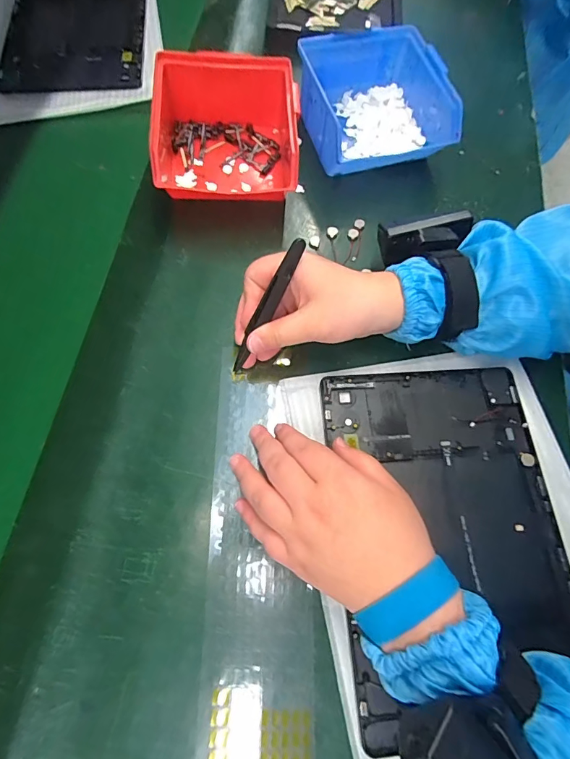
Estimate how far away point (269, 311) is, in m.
0.300
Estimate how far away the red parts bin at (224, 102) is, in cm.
38.7
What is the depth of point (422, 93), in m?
0.379
